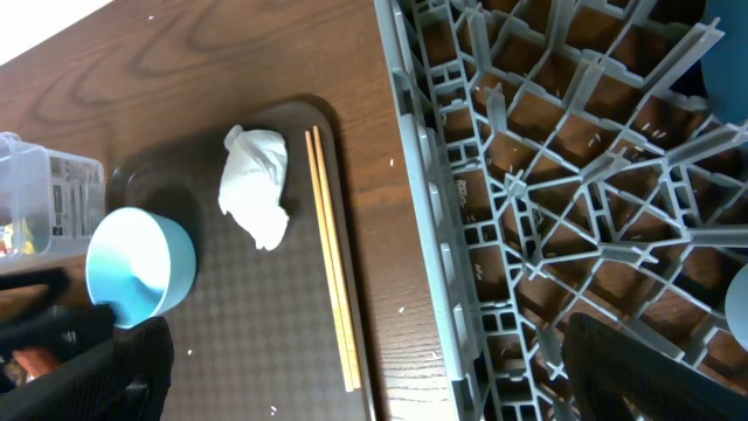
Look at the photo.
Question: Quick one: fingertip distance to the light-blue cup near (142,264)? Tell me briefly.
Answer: My estimate: 42.0cm.

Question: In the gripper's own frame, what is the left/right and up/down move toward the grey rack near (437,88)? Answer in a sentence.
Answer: Move 5.3cm to the right and 3.2cm up.

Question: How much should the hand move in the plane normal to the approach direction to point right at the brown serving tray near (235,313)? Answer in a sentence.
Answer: Go 13.8cm to the left and 18.5cm down.

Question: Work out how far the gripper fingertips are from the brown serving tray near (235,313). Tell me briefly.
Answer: Approximately 32.7cm.

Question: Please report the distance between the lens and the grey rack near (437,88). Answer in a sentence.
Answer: I'd estimate 30.9cm.

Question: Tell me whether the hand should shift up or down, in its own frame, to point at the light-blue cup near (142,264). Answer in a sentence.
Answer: The gripper should go down.

